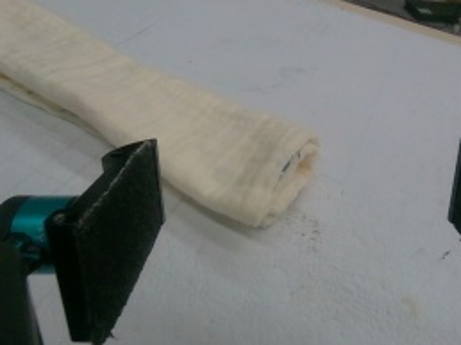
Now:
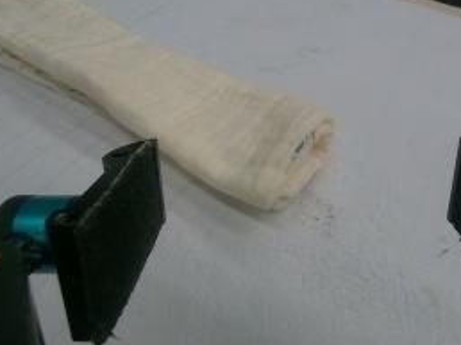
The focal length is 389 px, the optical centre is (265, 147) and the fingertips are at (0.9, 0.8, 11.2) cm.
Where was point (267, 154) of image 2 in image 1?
[255, 173]
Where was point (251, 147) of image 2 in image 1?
[239, 166]
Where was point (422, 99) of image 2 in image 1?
[400, 117]
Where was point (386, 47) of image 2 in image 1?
[366, 67]
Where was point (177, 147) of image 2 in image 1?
[169, 167]
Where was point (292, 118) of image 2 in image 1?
[278, 138]
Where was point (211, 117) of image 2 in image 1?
[201, 137]
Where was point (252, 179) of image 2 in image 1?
[242, 198]
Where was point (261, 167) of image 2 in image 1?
[250, 185]
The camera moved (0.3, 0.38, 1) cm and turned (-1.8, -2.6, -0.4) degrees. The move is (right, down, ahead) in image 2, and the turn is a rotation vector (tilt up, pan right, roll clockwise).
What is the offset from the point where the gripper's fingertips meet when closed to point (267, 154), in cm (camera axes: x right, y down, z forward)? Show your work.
In image 1: (255, 173)
Lens distortion: small
Without the rotation = (255, 173) rotated by (1.8, 2.6, 0.4) degrees = (273, 161)
Parallax in y = 161 - 154 = 7 px, too small to triangulate
Depth by eye ≈ 18.8 cm
Right of the camera = (x - centre x) · depth / focal length = (267 - 265) · 18.8 / 389 = 0.1 cm
Down from the camera = (y - centre y) · depth / focal length = (154 - 147) · 18.8 / 389 = 0.3 cm
Offset = (right, down, depth) - fingertips = (0.1, 0.3, 18.8) - (0.9, 0.8, 11.2) = (-0.8, -0.5, 7.6) cm
Is that point where the fingertips would close? no
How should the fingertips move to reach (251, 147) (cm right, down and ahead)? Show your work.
In image 1: (239, 166)
Lens distortion: small
Without the rotation = (239, 166) rotated by (1.8, 2.6, 0.4) degrees = (257, 154)
Parallax in y = 154 - 147 = 7 px, too small to triangulate
Depth by eye ≈ 19.7 cm
Right of the camera = (x - centre x) · depth / focal length = (251 - 265) · 19.7 / 389 = -0.7 cm
Down from the camera = (y - centre y) · depth / focal length = (147 - 147) · 19.7 / 389 = 0.0 cm
Offset = (right, down, depth) - fingertips = (-0.7, 0.0, 19.7) - (0.9, 0.8, 11.2) = (-1.6, -0.8, 8.5) cm
Is that point where the fingertips would close? no
